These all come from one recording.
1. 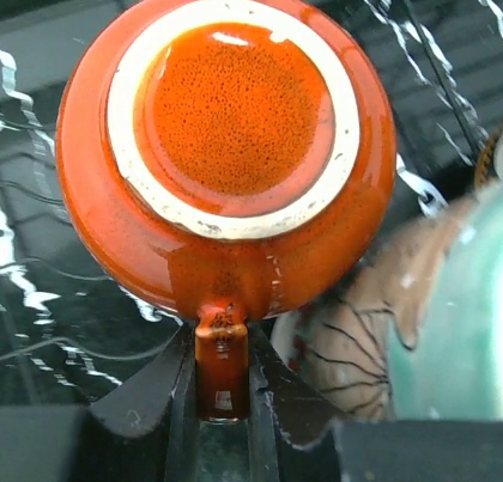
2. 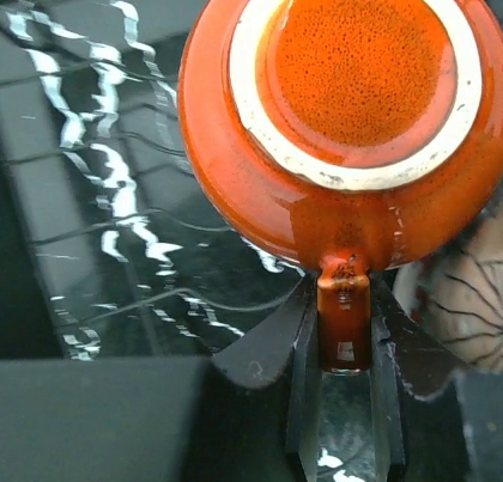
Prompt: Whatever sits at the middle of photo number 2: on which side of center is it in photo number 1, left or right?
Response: Left.

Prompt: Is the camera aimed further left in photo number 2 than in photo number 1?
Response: Yes.

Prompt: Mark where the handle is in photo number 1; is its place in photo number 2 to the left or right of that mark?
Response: Right.

